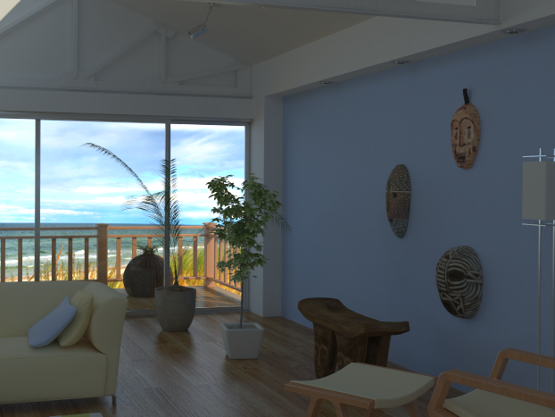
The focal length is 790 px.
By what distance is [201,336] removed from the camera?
6.88 meters

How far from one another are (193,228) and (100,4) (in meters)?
2.41

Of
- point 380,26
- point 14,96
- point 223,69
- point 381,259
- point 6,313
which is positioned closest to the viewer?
point 6,313

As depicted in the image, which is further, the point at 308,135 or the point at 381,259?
the point at 308,135

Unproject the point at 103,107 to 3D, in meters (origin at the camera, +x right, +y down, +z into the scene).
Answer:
(-1.69, -0.98, 7.56)

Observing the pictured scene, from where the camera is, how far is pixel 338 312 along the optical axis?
561 cm

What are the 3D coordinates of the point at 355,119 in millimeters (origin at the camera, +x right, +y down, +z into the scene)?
(634, -732, 6546)

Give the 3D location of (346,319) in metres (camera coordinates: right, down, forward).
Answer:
(0.45, 0.73, 5.29)

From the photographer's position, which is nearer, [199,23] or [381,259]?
[381,259]

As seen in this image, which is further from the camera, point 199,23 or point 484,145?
point 199,23

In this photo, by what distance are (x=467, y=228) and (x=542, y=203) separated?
3.38 ft

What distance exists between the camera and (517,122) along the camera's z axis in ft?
15.5

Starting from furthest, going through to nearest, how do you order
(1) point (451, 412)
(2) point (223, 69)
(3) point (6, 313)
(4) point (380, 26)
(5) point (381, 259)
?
(2) point (223, 69)
(5) point (381, 259)
(4) point (380, 26)
(3) point (6, 313)
(1) point (451, 412)

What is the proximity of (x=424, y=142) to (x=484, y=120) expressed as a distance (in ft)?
2.19

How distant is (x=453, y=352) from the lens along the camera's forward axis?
17.5 feet

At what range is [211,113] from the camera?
7.98 m

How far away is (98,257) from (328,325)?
10.4 feet

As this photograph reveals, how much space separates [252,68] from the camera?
8188mm

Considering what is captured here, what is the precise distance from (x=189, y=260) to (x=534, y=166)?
14.8ft

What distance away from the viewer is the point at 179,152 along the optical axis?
8.00m

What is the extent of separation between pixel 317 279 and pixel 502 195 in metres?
2.68

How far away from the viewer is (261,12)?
257 inches

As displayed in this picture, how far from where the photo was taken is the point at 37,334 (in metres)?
4.57
